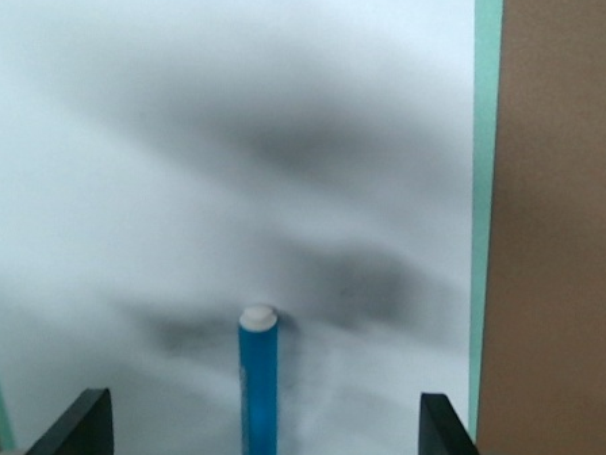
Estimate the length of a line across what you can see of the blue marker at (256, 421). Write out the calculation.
Real span ≈ 1.4 cm
Edge pixels: (242, 421), (276, 421)
Span in pixels = 276 − 242 = 34 px
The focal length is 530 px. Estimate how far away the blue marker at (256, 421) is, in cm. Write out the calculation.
Depth = focal length × real span ÷ span in pixels = 530 × 1.4 ÷ 34 = 21.8 cm
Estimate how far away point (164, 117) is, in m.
0.20
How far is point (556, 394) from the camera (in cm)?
23.0
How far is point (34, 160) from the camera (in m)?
0.20
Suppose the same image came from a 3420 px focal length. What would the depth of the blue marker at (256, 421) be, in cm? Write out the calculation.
Depth = focal length × real span ÷ span in pixels = 3420 × 1.4 ÷ 34 = 140.8 cm
